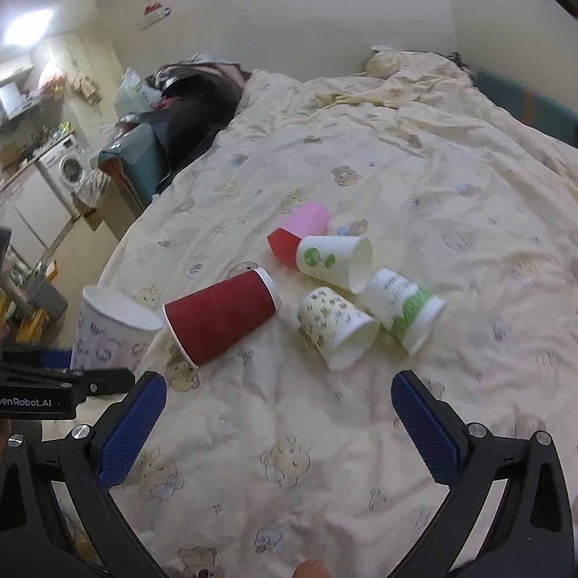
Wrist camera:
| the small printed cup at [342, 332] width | 2.3 inches |
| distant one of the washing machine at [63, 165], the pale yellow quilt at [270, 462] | The washing machine |
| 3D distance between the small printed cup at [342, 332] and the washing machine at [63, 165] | 119.2 inches |
